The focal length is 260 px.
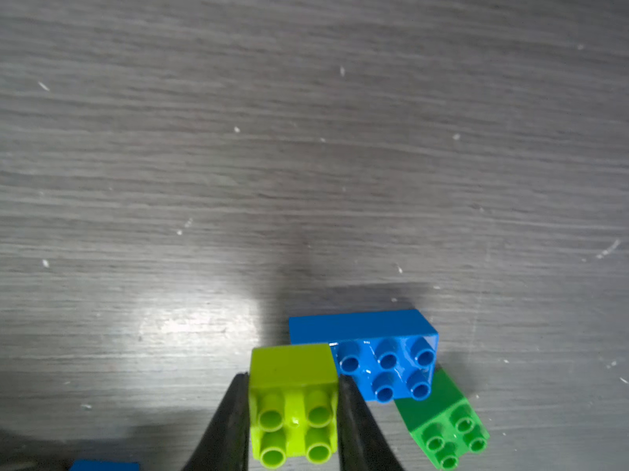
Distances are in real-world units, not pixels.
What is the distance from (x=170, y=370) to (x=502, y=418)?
0.187m

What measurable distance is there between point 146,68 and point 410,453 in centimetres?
22.1

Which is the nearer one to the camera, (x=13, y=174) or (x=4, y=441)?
(x=13, y=174)

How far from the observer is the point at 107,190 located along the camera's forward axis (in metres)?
0.097

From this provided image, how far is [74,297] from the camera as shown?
107 mm

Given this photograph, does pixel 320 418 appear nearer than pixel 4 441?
Yes

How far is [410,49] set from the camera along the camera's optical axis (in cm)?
9.9

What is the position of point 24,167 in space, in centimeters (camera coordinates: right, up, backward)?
(-10.6, 2.3, -9.1)

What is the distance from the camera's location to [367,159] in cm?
10.8

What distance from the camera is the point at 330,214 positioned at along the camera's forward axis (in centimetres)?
11.2

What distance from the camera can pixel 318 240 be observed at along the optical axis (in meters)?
0.114

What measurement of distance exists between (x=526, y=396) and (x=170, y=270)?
0.202 m

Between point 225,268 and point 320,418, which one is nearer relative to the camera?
point 320,418

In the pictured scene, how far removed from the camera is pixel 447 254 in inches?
4.90

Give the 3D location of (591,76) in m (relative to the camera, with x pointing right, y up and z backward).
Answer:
(0.110, 0.059, -0.111)

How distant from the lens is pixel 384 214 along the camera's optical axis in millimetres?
115

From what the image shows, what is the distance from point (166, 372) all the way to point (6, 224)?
85mm

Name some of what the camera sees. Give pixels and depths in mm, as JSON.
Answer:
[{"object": "wide blue brick", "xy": [383, 358], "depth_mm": 113}, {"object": "lime green brick", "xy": [293, 411], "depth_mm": 87}, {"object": "dark green brick", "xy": [442, 428], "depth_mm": 129}]
